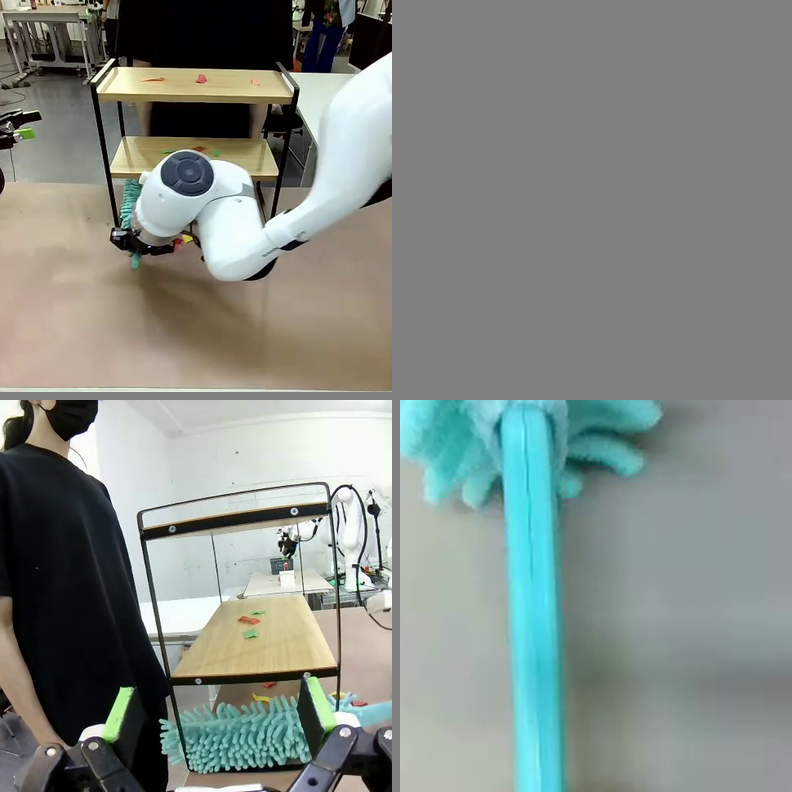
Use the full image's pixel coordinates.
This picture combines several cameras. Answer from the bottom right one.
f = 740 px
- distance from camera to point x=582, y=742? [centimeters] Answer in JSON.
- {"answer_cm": 19.4}
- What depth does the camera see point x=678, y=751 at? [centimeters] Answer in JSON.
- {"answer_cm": 18.5}
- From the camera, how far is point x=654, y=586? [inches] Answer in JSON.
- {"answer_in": 7.6}
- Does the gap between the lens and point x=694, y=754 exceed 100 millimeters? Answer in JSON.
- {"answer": true}
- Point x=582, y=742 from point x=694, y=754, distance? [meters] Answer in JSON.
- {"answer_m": 0.030}
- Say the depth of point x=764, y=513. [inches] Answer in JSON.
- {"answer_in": 7.3}
